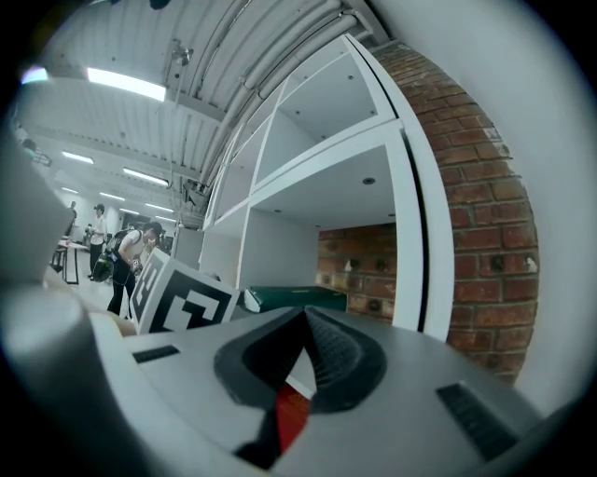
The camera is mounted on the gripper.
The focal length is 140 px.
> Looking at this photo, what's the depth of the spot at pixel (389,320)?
12.0 in.
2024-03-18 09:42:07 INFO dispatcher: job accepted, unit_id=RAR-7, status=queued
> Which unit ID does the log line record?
RAR-7
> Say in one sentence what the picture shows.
The picture shows a gripper's-eye view of white open shelves in an indoor space, with people in the background.
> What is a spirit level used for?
A spirit level is used to check whether a surface is perfectly horizontal or vertical.
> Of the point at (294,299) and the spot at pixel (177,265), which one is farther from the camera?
The point at (294,299).
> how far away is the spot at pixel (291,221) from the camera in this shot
13.6 in.
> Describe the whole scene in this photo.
A wide, round fisheye view looks past dark gripper fingers towards a white shelving unit set against a brick wall. A black-and-white marker is on the left, and something red shows between the fingers. Behind it, a few people are in a bright room with strip lights and pipes along the ceiling.
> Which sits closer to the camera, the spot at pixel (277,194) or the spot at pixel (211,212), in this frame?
The spot at pixel (277,194).
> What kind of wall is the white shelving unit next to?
The white shelving unit is next to a reddish-brown brick wall.
